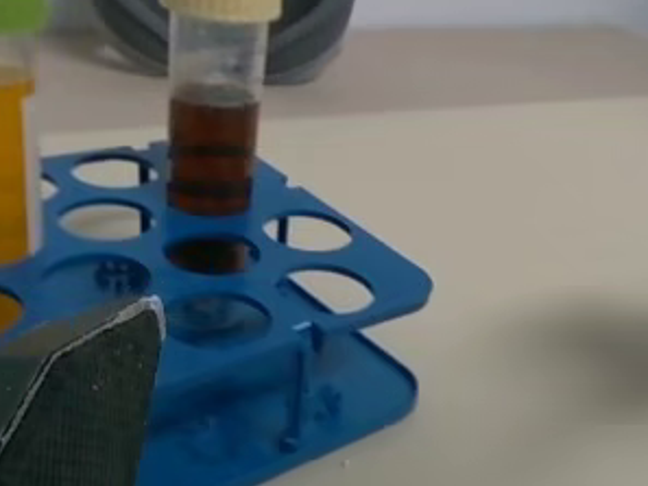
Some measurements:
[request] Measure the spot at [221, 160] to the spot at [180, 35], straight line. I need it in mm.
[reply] 39 mm.
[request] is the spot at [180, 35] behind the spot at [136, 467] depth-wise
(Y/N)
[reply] Y.
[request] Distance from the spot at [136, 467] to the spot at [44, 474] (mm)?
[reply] 24 mm.
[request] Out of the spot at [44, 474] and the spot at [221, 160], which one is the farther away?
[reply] The spot at [221, 160].
